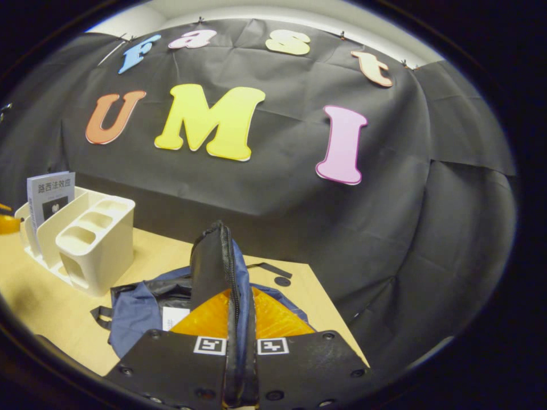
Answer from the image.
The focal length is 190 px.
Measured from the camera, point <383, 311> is 23.1 in away.
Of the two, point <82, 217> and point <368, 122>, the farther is point <368, 122>.
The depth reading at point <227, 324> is 3.0 in.
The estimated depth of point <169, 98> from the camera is 21.1 in.
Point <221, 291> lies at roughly 4.8 in from the camera.
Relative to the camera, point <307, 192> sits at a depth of 23.4 in.
